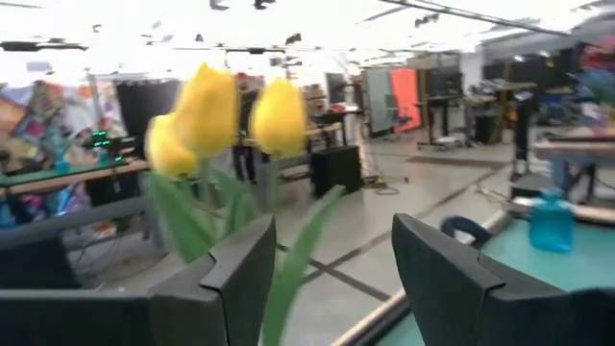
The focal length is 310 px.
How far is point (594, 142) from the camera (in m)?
1.382
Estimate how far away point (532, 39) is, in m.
4.733
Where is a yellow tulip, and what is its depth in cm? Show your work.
Pixel: (279, 124)
Edges: (276, 154), (282, 80)
Apparent size = sqrt((282 - 276)^2 + (154 - 80)^2) = 74 px
True size: about 4.6 cm
Distance = focal length * true size / apparent size = 310 * 4.6 / 74 = 19.3 cm
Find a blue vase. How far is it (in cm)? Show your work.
Pixel: (552, 221)
Edges: (549, 251), (555, 190)
Apparent size = sqrt((555 - 549)^2 + (251 - 190)^2) = 61 px
True size: about 11.3 cm
Distance = focal length * true size / apparent size = 310 * 11.3 / 61 = 57.4 cm
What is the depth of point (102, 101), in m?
3.881
